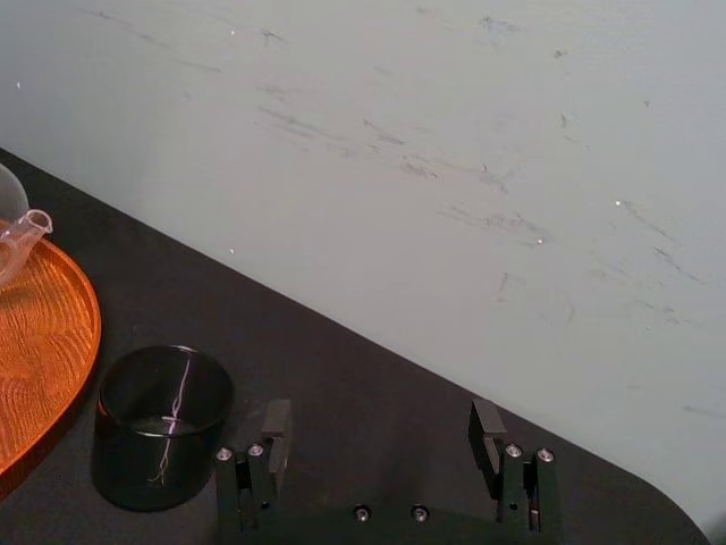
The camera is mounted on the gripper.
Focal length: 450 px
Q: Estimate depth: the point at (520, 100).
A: 33.6 cm
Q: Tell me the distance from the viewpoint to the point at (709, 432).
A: 38.2 cm
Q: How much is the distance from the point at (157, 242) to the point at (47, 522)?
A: 30.1 cm
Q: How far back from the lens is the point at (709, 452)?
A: 38.8 cm
